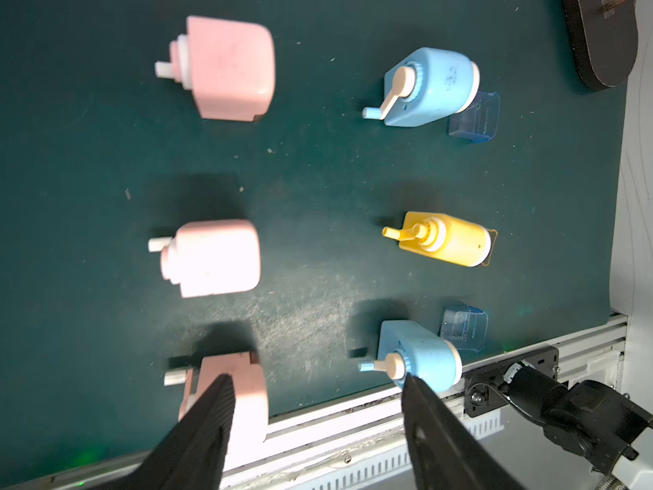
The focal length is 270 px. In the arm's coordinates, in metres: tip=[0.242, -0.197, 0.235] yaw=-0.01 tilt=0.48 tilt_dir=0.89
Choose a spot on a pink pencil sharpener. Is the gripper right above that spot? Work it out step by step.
Pink pencil sharpener: pixel (223, 63)
Going straight down, the gripper lands at: (256, 267)
Gap right in the picture ≈ -0.030 m
Gap up in the picture ≈ 0.161 m
Picture right, in the arm's axes = (cos(yaw), sin(yaw)) = (cos(-0.01), sin(-0.01)) = (1.000, -0.010)
Picture up, in the arm's axes = (-sin(yaw), cos(yaw)) = (0.010, 1.000)
Move = gap right · picture right + gap up · picture up = -0.030 · (1.000, -0.010) + 0.161 · (0.010, 1.000) = (-0.028, 0.161) m
Target = tip + move = (0.242, -0.197) + (-0.028, 0.161) = (0.214, -0.036) m
Distance to move = √((-0.028)² + 0.161²) = 0.163 m
Lined up (within 0.02 m)? 0.163 ≥ 0.02, so no
